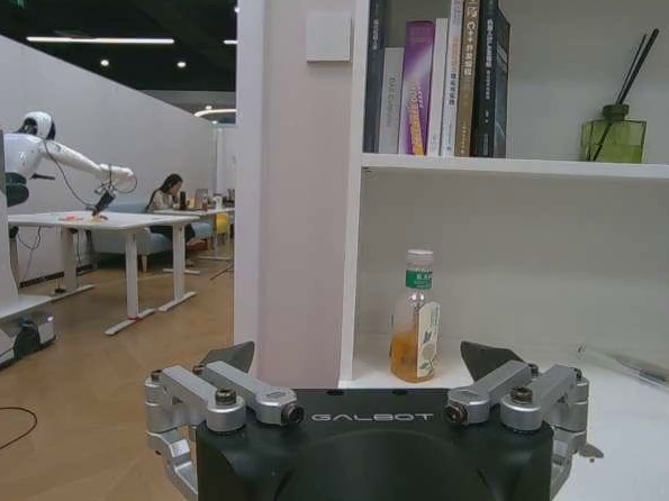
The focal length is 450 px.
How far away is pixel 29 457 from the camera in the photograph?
1.677 meters

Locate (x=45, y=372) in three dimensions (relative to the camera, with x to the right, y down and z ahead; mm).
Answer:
(-1577, 667, 2405)

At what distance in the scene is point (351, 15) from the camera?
816 millimetres

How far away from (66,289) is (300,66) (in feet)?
12.860

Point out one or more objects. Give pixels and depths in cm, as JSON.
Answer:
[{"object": "tea bottle", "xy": [415, 318], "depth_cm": 67.1}]

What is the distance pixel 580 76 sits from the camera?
81.0cm

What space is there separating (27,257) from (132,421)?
292.8 cm

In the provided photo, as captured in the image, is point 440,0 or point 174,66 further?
point 174,66

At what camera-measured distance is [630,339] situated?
0.869 m

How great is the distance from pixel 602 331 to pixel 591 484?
516 mm

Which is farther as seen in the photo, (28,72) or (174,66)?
(174,66)

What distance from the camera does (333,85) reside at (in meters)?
0.868

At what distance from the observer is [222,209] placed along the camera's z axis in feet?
17.391

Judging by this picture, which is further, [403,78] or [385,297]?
[385,297]

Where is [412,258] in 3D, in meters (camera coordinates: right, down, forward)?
(0.119, 0.013, 0.682)

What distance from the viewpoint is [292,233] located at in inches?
36.16

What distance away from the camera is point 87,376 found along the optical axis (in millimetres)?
2362

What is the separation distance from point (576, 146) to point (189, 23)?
5.396 meters
